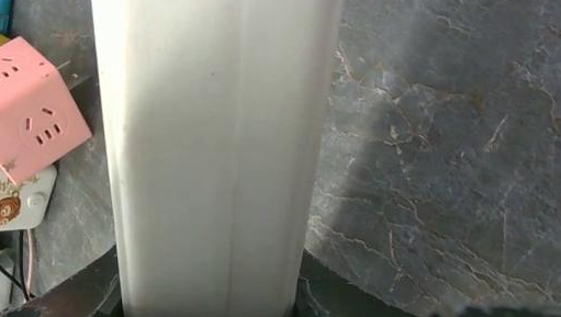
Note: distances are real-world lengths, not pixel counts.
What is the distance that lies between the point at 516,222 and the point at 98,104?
0.243 metres

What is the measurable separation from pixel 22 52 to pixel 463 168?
0.826 ft

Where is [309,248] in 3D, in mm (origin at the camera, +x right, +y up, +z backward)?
(12, -38, -205)

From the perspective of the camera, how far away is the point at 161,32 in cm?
5.5

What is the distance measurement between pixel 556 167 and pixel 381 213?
57mm

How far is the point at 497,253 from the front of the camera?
162 millimetres

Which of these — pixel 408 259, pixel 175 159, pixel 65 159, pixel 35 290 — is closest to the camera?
pixel 175 159

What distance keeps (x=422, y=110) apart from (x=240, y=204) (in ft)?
0.409

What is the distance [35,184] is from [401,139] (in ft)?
0.851

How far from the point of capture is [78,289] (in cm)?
8.2

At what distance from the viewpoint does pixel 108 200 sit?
293mm

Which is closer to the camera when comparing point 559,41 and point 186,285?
point 186,285

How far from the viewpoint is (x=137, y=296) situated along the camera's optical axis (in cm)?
7.3

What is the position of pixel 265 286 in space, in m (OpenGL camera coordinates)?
(-0.003, -0.020, -0.075)

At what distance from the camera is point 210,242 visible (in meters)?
0.069

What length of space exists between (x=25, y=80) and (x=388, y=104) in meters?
0.198

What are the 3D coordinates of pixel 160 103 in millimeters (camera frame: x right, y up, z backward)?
(-15, 7, -59)

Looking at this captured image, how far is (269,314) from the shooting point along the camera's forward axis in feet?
0.255

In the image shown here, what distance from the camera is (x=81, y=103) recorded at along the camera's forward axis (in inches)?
12.20

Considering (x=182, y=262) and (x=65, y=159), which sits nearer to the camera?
(x=182, y=262)

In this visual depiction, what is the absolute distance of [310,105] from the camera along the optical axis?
63 millimetres

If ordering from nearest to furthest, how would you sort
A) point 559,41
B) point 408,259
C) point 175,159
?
point 175,159
point 559,41
point 408,259

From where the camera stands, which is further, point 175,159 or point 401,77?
point 401,77
